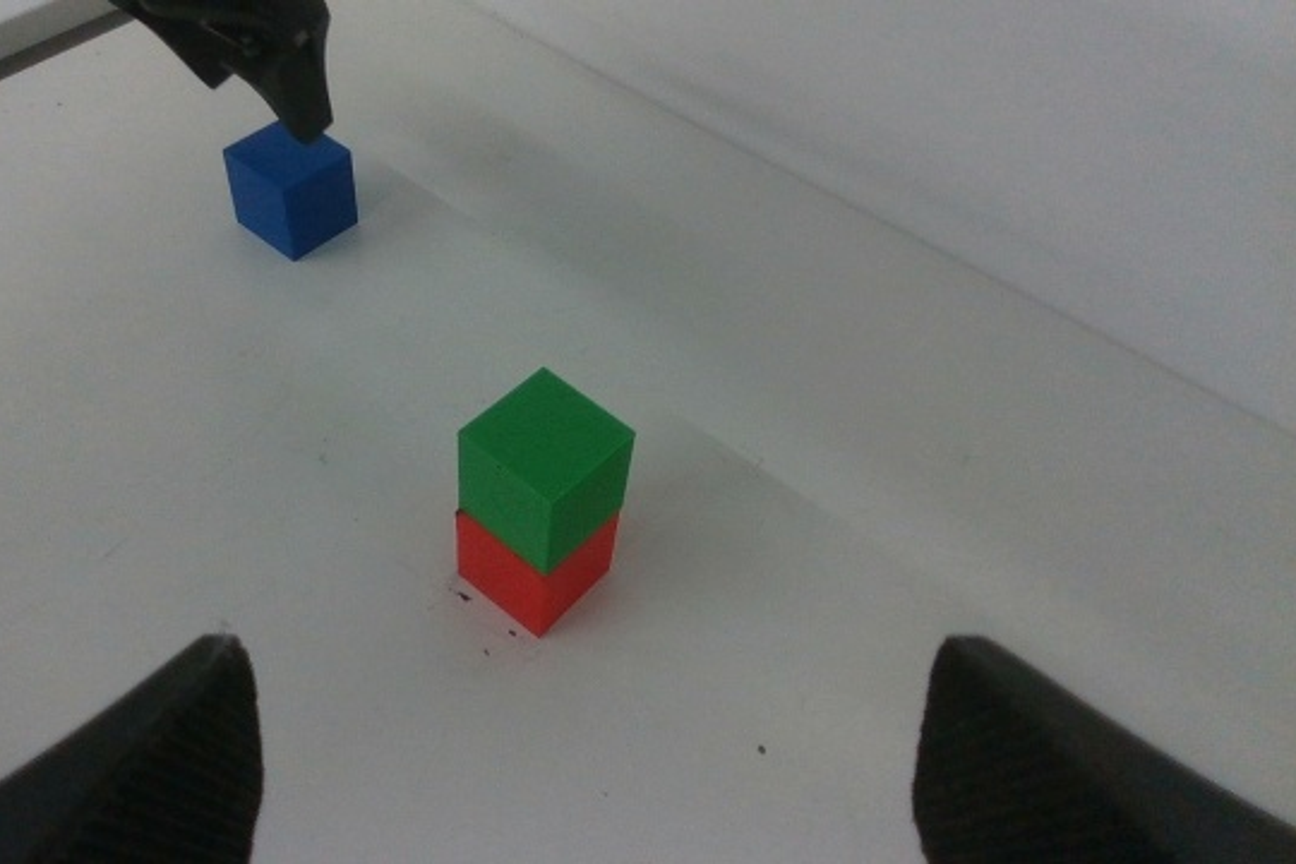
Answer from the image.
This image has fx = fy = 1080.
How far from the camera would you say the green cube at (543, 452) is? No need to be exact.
41 cm
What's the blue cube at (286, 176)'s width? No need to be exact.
8 cm
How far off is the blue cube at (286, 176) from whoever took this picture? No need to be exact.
60 cm
